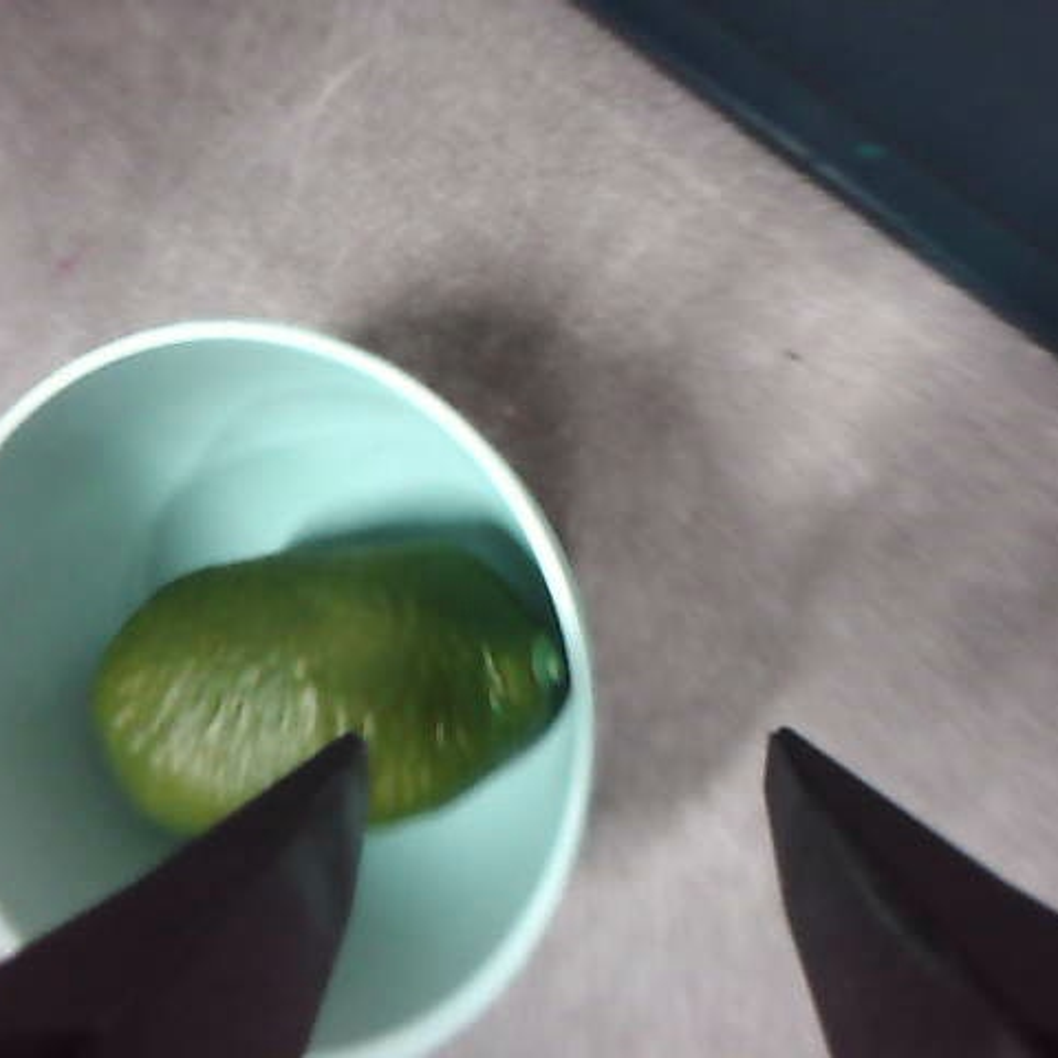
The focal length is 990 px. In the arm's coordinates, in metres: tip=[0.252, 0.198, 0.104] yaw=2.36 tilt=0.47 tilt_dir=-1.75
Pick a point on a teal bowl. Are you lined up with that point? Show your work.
Teal bowl: pixel (188, 446)
Where the gripper would land: (670, 680)
Error right in the image ≈ -0.088 m
Error up in the image ≈ 0.044 m
Image right, in the arm's axes = (cos(yaw), sin(yaw)) = (cos(2.36), sin(2.36)) = (-0.710, 0.704)
Image up, in the arm's axes = (-sin(yaw), cos(yaw)) = (-0.704, -0.710)
Move = error right · image right + error up · image up = -0.088 · (-0.710, 0.704) + 0.044 · (-0.704, -0.710) = (0.032, -0.093) m
Goal = tip + move = (0.252, 0.198) + (0.032, -0.093) = (0.284, 0.105) m
Distance to move = √(0.032² + (-0.093)²) = 0.098 m
Lined up (within 0.02 m)? 0.098 ≥ 0.02, so no
